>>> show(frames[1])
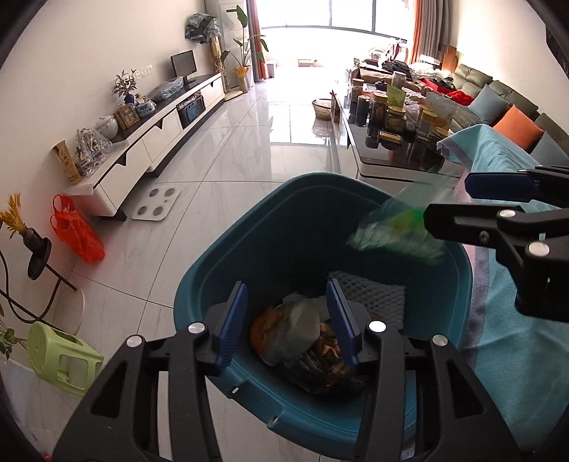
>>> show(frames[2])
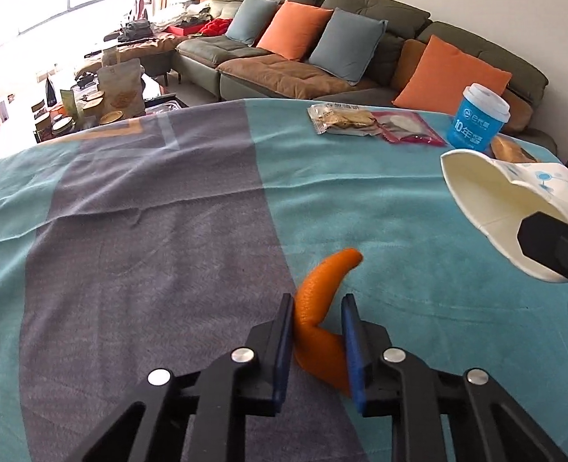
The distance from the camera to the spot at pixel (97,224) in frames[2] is 147 mm.
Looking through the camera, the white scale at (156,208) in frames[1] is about 1166 mm away.
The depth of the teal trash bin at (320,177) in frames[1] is 199 mm.
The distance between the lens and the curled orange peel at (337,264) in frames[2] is 124 mm.
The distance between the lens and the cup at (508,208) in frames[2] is 89 mm.
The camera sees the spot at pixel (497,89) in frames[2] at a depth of 765 mm.
